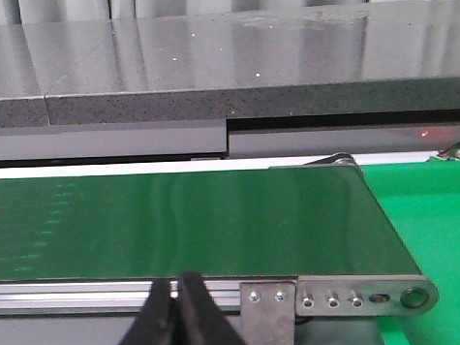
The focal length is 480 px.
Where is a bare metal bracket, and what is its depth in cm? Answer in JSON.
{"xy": [266, 301], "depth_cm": 29.8}
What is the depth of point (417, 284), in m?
0.282
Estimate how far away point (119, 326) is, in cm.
36.3
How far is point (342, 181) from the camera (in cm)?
39.5
